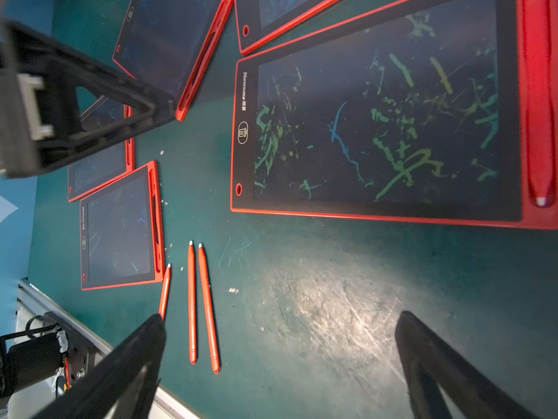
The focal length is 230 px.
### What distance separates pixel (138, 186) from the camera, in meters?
0.321 meters

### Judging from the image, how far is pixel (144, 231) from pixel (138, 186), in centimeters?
6.0 centimeters

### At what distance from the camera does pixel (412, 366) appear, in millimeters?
92 millimeters

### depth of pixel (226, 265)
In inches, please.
9.5 inches

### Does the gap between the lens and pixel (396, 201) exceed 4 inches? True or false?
True

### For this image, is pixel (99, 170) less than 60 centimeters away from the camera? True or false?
True

